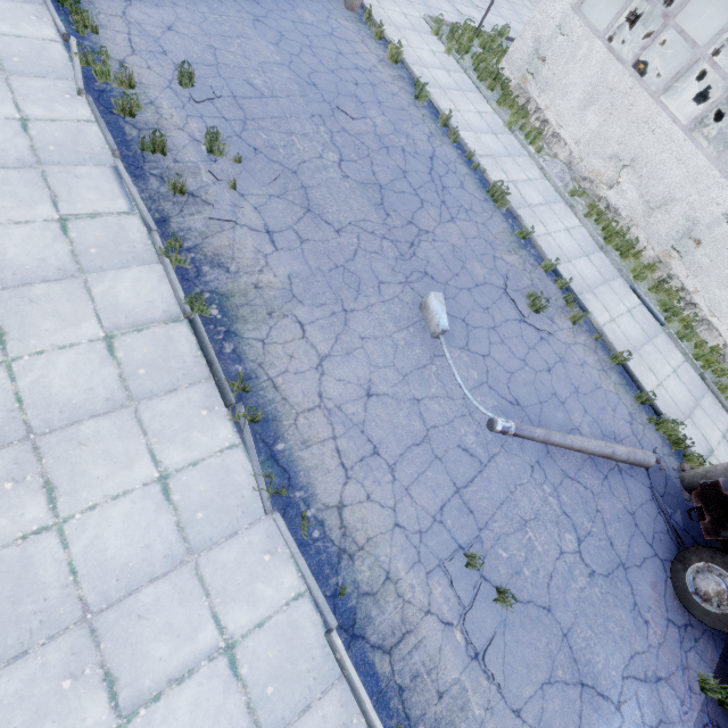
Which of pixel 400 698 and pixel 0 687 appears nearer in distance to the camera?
pixel 0 687

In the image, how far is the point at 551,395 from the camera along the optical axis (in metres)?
7.65

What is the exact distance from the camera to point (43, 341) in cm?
448

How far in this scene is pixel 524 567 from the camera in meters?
5.74

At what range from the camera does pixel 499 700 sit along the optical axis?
4785mm

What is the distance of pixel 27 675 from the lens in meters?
3.33

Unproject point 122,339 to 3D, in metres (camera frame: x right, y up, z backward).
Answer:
(-3.21, 0.33, -4.84)

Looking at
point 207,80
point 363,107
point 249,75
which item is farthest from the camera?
point 363,107

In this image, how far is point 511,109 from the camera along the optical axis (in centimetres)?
1315

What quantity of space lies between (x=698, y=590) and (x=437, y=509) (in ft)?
16.5

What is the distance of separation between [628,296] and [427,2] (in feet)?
45.9

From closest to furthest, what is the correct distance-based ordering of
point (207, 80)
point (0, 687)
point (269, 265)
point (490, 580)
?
point (0, 687), point (490, 580), point (269, 265), point (207, 80)

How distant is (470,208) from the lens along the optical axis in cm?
945

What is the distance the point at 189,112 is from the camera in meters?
7.04

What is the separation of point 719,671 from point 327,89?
14.5 meters

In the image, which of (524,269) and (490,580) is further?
(524,269)

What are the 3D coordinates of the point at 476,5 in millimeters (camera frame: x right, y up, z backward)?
(5146, 16484, -16719)

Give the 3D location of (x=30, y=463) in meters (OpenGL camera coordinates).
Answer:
(-3.62, -1.08, -3.95)

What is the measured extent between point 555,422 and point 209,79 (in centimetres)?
1011

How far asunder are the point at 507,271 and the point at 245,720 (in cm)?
921

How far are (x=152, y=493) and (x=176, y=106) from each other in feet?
23.2

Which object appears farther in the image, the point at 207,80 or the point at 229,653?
the point at 207,80

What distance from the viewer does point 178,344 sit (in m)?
5.10
